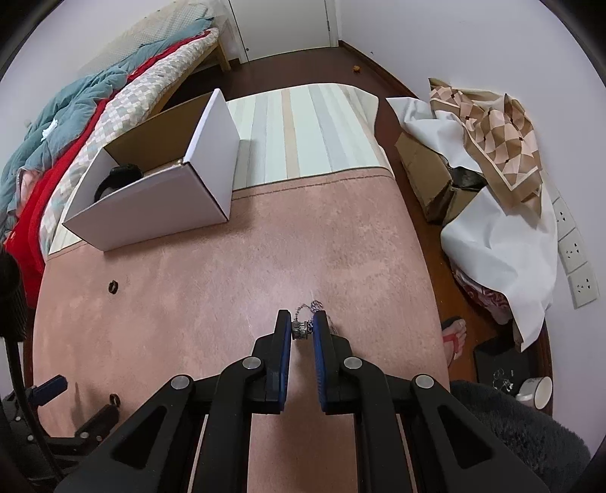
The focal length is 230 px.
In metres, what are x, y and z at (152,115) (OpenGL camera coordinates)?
(-0.500, 0.477, -0.554)

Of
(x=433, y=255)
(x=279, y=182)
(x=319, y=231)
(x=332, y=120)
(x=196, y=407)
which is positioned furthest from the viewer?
(x=433, y=255)

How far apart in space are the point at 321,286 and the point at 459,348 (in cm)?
51.2

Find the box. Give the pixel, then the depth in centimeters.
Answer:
(159,200), 15.0 centimeters

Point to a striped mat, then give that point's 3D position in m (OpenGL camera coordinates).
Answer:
(303, 128), at (0.002, 0.142, -0.231)

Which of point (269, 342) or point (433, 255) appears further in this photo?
point (433, 255)

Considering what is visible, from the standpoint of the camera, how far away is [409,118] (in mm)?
566

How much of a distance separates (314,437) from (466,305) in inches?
23.77

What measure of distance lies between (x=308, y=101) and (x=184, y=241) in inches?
9.21

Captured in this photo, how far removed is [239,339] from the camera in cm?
14.7

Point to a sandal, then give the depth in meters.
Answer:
(454, 337), 0.445 meters

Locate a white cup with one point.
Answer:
(538, 390)

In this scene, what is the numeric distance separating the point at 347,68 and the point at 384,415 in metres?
1.83

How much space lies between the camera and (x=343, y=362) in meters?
0.08

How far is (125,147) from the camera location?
0.20 m

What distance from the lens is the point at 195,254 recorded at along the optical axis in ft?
0.59

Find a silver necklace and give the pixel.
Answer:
[301,328]

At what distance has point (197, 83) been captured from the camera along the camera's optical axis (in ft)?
5.04

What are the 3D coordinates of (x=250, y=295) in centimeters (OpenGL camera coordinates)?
(-3.5, -2.6, -15.9)

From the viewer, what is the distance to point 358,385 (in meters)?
0.07

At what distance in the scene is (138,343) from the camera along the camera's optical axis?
15.4 centimetres

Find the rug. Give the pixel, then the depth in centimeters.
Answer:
[264, 258], 16.9 centimeters

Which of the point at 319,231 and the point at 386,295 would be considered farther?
the point at 319,231
